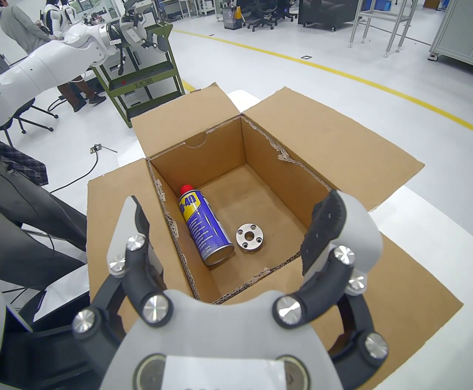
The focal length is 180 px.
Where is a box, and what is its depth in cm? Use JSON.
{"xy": [261, 166], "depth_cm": 43.0}
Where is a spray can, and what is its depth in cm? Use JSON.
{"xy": [214, 245], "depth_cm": 32.4}
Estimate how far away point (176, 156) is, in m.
0.39
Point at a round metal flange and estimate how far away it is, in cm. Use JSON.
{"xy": [250, 237], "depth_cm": 37.7}
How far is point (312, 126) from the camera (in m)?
0.31
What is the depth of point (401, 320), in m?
0.14
